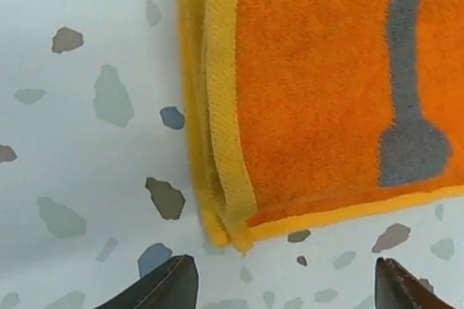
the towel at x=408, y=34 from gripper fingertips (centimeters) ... 10.4
